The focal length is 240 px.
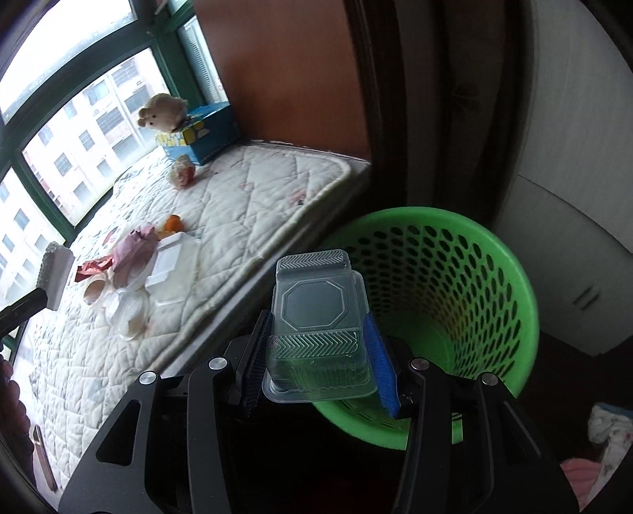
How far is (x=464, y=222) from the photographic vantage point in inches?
10.31

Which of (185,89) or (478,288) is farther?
(185,89)

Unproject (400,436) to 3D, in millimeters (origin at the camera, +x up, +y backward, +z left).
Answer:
(-144, -146, -65)

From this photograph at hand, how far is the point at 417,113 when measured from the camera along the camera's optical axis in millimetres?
347

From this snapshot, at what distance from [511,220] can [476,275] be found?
27.6 cm

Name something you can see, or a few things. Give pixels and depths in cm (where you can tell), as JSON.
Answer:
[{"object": "green basket", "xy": [455, 293], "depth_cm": 33.1}, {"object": "clear plastic clamshell box", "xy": [317, 316]}]

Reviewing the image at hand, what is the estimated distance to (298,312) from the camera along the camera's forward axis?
116 millimetres

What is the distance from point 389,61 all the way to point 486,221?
0.535 m

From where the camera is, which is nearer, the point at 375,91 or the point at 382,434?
the point at 382,434

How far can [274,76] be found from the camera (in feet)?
0.920

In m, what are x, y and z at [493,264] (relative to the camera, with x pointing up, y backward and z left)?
(-0.011, -0.240, -0.212)

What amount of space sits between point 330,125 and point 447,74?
1.084ft

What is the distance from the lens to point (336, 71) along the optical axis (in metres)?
0.224

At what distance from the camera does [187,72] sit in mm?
573

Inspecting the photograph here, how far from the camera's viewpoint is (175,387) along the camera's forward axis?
0.065 m

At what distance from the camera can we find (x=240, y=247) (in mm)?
254

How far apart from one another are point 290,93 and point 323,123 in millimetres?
69

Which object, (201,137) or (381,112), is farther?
(201,137)
